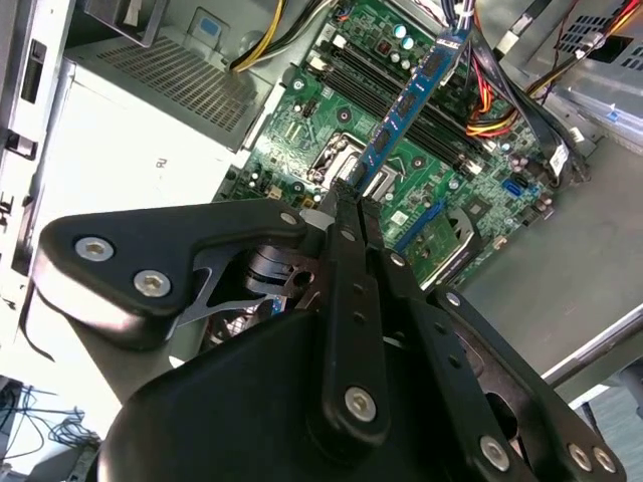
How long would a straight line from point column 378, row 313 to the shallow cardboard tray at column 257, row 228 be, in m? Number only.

No shallow cardboard tray visible

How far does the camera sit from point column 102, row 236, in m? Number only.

0.076

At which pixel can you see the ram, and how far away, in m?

column 407, row 105, 0.161 m

